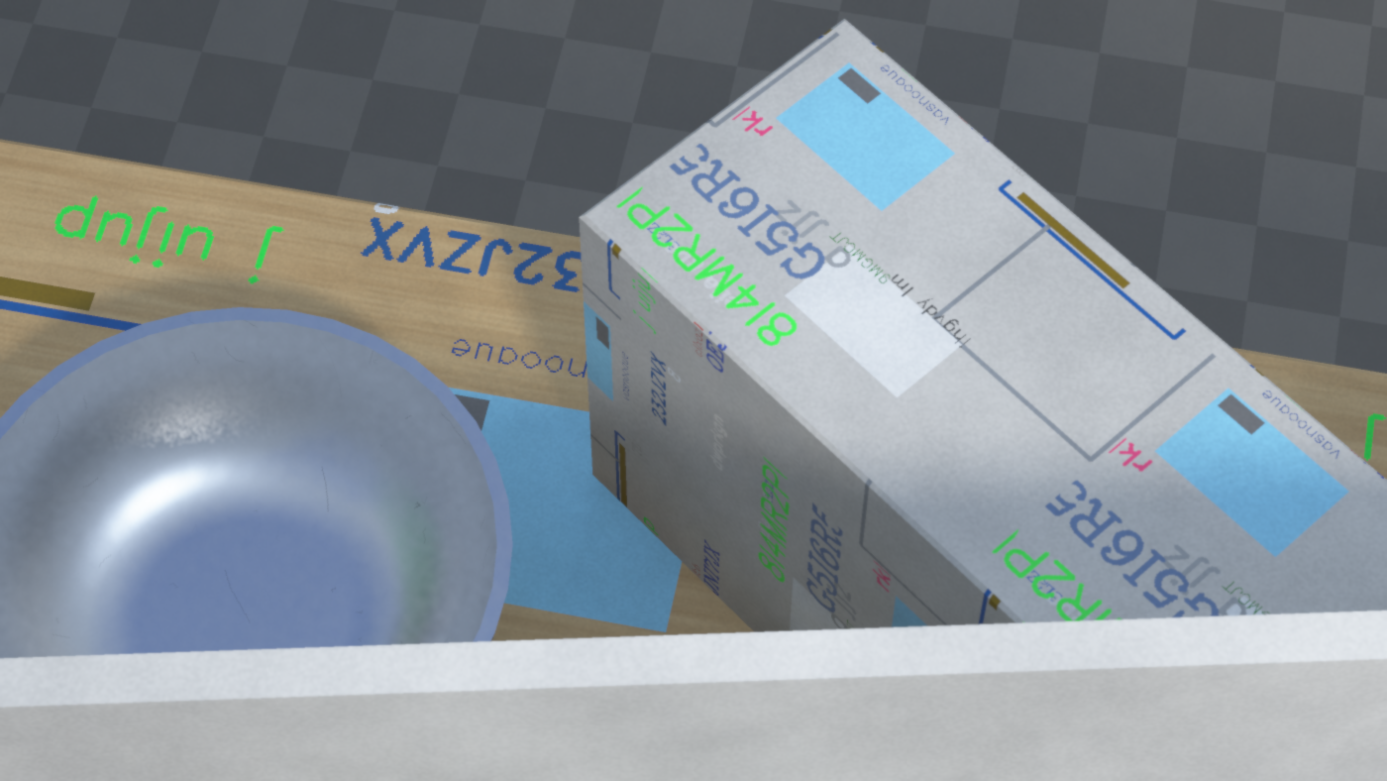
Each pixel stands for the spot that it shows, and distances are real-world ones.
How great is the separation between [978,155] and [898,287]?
0.032 m

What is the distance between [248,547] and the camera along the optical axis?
0.618 m

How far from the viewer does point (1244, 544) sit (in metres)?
0.515

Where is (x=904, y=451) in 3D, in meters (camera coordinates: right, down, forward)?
(0.036, 0.010, 0.524)

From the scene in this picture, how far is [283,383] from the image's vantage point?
0.622 meters

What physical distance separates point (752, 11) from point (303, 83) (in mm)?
253

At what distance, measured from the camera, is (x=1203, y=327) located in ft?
1.761

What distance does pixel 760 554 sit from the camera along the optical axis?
583mm

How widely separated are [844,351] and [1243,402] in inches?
2.72

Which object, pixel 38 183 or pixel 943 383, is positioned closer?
pixel 943 383

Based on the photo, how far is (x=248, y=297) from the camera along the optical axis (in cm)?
65.3

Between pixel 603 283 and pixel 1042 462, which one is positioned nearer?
pixel 1042 462

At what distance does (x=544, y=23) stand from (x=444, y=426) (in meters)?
1.131

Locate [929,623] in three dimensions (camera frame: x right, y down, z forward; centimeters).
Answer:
(4.1, 4.1, 53.8)

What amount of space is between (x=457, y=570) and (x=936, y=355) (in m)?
0.121

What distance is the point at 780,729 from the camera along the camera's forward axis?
0.435 m

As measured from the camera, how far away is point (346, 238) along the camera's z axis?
66.1cm

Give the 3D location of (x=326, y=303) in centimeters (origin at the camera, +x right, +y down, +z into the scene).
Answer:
(-7.8, -1.8, 65.2)

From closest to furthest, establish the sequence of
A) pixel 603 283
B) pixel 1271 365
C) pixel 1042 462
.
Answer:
pixel 1042 462, pixel 603 283, pixel 1271 365

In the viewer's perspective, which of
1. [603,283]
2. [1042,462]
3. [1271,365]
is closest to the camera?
[1042,462]

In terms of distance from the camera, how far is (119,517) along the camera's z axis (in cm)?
61.9

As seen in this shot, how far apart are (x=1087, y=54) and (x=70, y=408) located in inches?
45.85
